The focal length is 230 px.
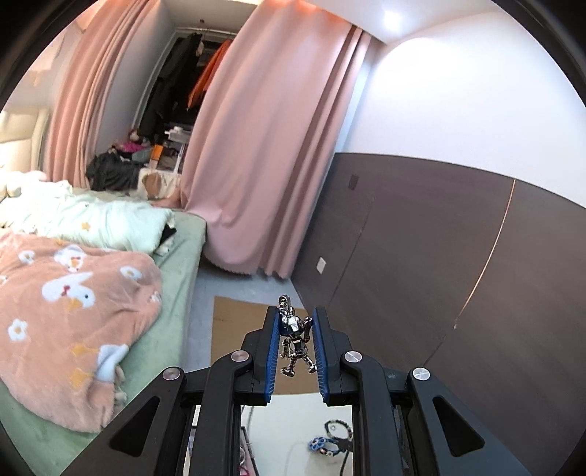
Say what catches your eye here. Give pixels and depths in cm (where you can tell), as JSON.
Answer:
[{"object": "blue bracelet", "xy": [318, 444]}, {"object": "shiny silver figure pendant", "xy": [294, 335], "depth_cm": 12.0}, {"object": "white table", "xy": [275, 421], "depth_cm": 37.2}, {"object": "beaded bracelet", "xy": [338, 428]}, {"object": "dark panel wall", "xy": [457, 274], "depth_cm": 63.2}]

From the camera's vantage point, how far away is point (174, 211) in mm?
1320

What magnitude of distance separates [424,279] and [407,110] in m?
0.949

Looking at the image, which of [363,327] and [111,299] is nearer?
[111,299]

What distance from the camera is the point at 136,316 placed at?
1.500 ft

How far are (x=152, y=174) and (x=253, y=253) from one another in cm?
99.8

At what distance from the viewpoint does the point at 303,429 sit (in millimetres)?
368

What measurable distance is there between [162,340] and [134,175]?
1447mm

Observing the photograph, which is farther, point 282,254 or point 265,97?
point 282,254

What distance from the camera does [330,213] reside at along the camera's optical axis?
1.563 metres

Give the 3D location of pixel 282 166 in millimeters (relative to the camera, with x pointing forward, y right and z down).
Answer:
(1460, -84, -599)

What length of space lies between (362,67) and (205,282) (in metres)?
2.124

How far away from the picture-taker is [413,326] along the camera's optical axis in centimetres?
75.8

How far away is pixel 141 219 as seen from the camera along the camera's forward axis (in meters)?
0.756

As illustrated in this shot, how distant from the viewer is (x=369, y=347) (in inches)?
37.34

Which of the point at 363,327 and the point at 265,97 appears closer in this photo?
the point at 363,327

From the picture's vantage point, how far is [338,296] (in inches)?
50.22

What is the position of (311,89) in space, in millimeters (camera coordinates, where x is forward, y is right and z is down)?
(1295, 118, -1178)
